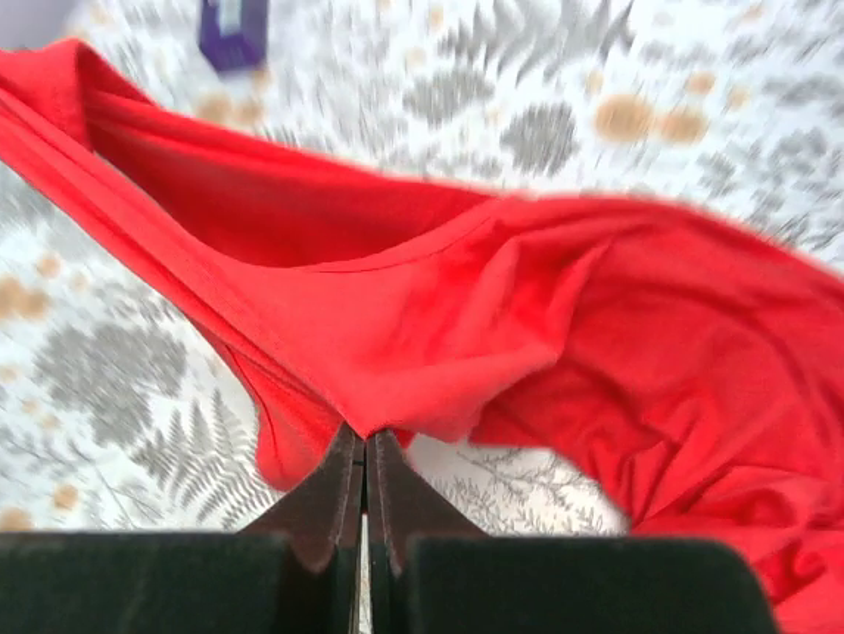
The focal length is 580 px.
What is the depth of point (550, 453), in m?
0.371
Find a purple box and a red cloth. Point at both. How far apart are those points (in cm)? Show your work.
Purple box: at (233, 25), depth ≈ 50.3 cm
Red cloth: at (632, 335), depth ≈ 33.5 cm
Offset in the image plane ≈ 39.1 cm
Depth offset = 50.3 − 33.5 = 16.8 cm
Distance = √(offset in the image plane² + depth offset²) = √(39.1² + 16.8²) = 42.6 cm
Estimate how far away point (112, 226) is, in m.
0.187
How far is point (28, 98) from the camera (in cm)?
20.9
